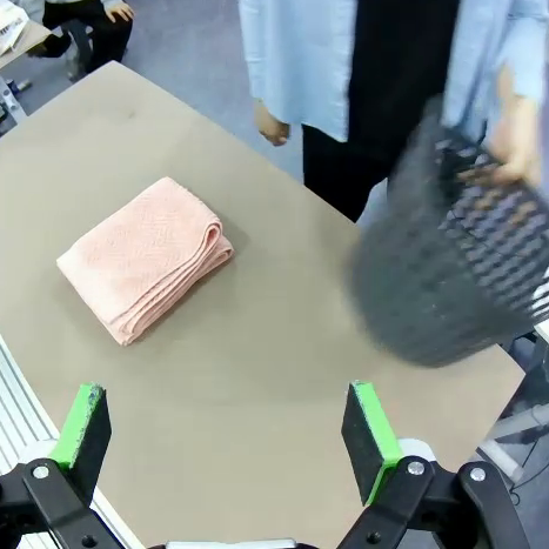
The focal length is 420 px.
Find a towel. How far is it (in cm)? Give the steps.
Position in the image: (132, 267)
Edges: (88, 305), (205, 205)
Size in the image = sqrt((205 - 88)^2 + (305 - 205)^2) = 154 px
Real size ≈ 24.7 cm
Depth = focal length * real size / size in the image = 420 * 24.7 / 154 = 67.4 cm
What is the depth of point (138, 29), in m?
2.691
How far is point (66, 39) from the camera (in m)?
2.183
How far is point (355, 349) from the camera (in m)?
0.604
